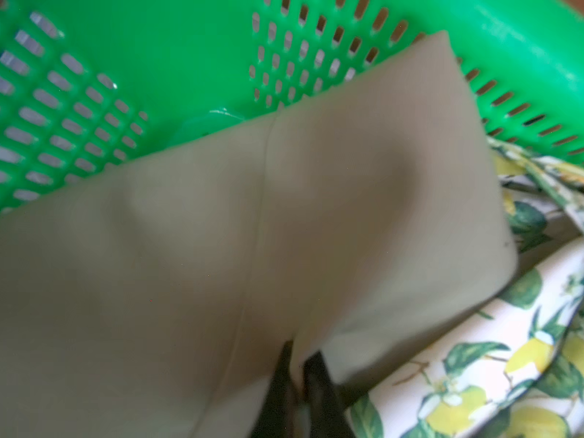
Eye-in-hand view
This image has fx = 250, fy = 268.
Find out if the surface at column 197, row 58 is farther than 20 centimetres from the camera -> No
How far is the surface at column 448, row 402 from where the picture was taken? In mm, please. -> Maybe 88 millimetres.
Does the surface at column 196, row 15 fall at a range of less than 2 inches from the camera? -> No
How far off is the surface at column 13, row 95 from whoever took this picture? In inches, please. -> 3.6 inches.
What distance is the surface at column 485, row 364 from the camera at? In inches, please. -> That's 3.4 inches.
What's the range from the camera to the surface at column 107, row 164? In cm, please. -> Around 13.0 centimetres.
